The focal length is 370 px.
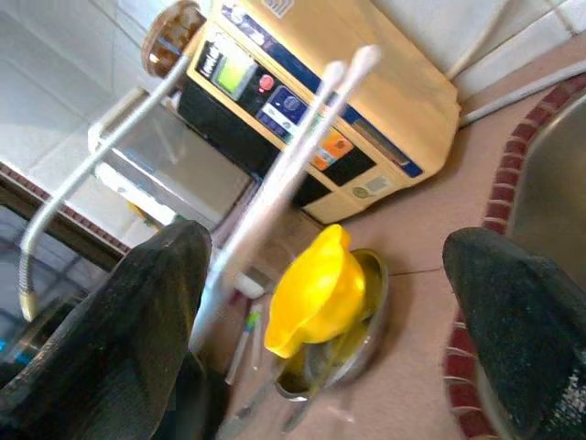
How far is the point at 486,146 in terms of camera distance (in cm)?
37.3

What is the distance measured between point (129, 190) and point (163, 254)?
1.925 ft

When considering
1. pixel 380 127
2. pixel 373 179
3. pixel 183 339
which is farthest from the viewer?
pixel 373 179

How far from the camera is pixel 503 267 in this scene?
75 millimetres

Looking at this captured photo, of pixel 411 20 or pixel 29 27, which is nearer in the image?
pixel 411 20

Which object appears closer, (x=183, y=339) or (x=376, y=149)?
(x=183, y=339)

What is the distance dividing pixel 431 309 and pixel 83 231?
823mm

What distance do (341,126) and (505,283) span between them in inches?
12.71

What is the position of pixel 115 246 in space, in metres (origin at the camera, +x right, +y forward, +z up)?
(-0.416, 0.858, -0.071)

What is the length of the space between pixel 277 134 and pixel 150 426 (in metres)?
0.389

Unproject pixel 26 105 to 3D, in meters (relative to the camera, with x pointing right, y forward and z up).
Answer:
(-0.623, 0.852, 0.255)

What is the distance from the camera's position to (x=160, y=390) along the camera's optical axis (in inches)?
2.82

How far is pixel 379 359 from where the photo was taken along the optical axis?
308 mm

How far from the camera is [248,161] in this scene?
1.720 ft

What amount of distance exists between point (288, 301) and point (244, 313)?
0.941ft

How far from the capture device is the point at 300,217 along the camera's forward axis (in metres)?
0.532

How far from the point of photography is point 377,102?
0.356 meters

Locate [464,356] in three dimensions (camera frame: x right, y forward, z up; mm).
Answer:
(115, 248, -95)

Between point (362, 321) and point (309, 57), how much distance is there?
248mm

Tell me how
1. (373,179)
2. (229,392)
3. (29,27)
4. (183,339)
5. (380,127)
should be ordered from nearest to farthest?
1. (183,339)
2. (380,127)
3. (373,179)
4. (229,392)
5. (29,27)

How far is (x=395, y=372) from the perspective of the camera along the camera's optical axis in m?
0.286

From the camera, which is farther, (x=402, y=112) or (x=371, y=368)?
(x=402, y=112)

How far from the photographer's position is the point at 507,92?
1.311 feet
